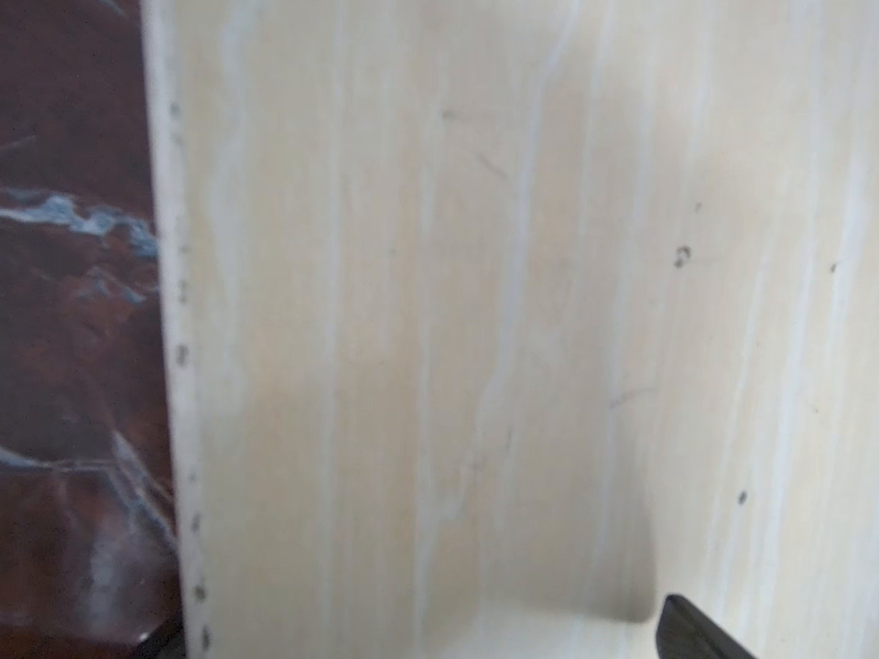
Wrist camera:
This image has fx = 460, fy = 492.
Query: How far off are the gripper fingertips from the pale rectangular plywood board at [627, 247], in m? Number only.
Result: 0.080
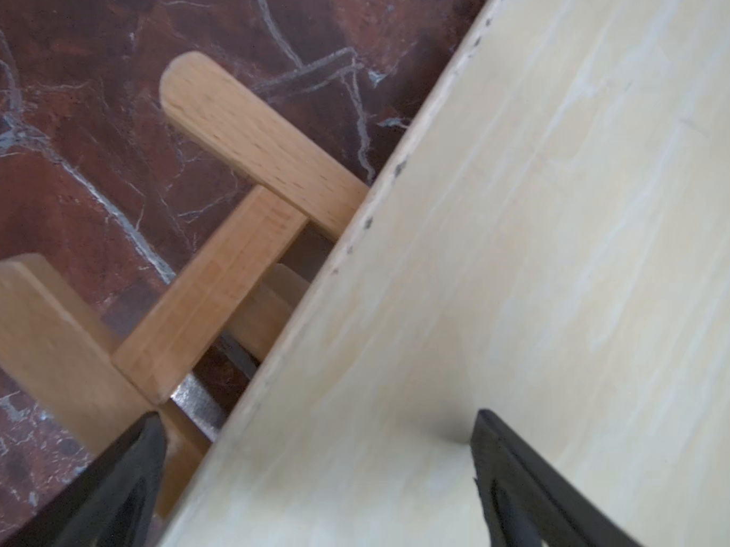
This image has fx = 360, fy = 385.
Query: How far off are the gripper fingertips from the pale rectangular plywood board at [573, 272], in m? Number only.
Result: 0.086
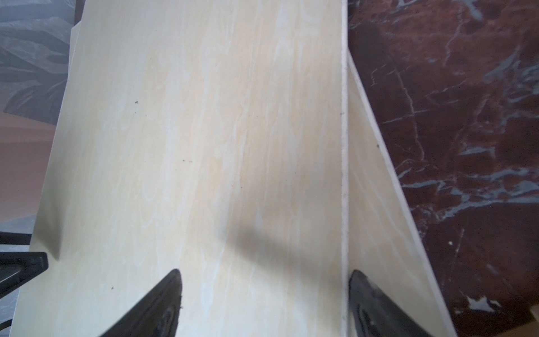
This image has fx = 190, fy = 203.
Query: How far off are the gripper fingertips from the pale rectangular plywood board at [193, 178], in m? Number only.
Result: 0.089
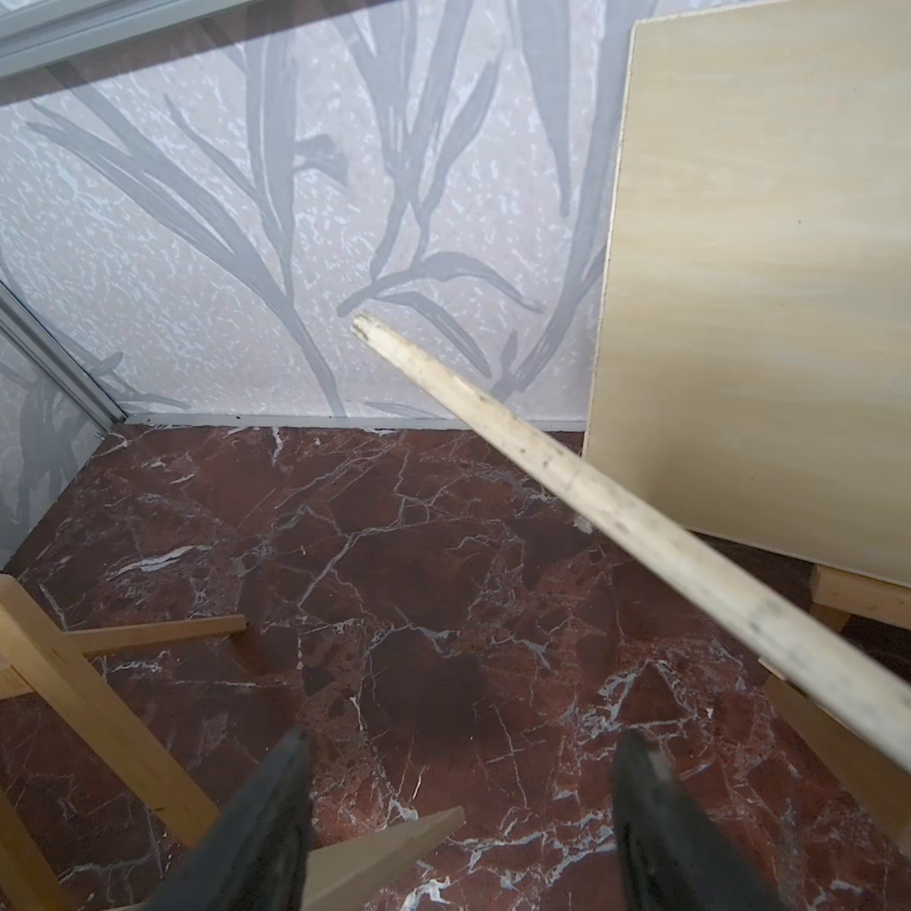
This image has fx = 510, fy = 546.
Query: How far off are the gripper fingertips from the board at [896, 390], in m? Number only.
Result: 0.332
